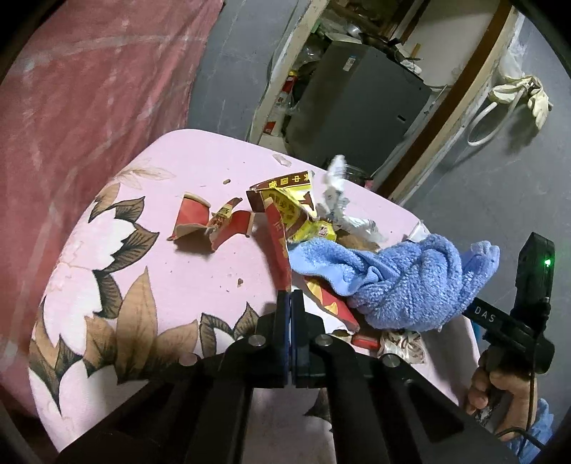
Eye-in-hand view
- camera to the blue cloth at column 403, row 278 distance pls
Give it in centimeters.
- 11.6 cm
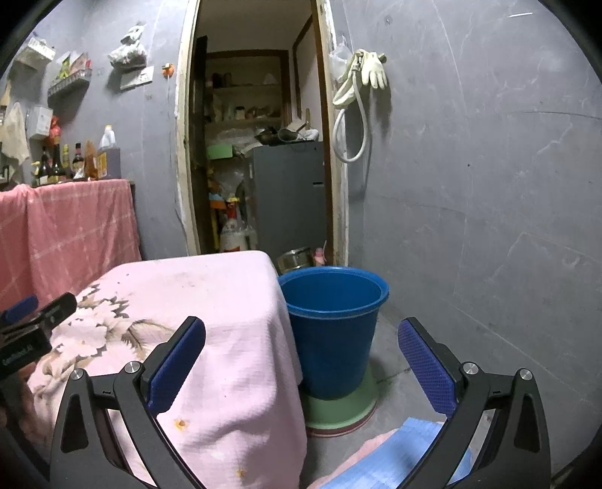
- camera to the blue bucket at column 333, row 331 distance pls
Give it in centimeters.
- 41.7 cm
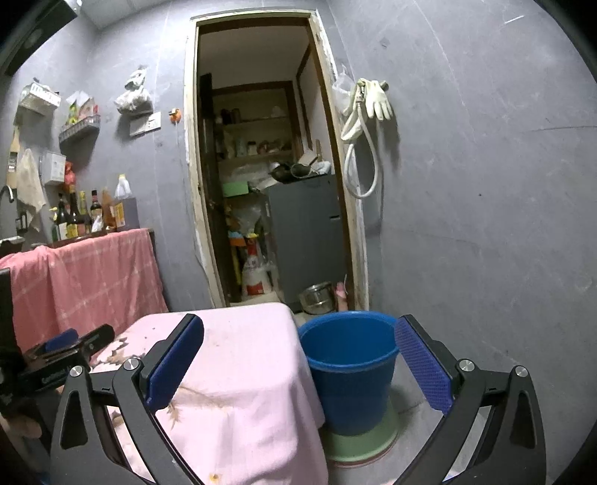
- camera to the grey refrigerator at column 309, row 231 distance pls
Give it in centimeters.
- 143.9 cm
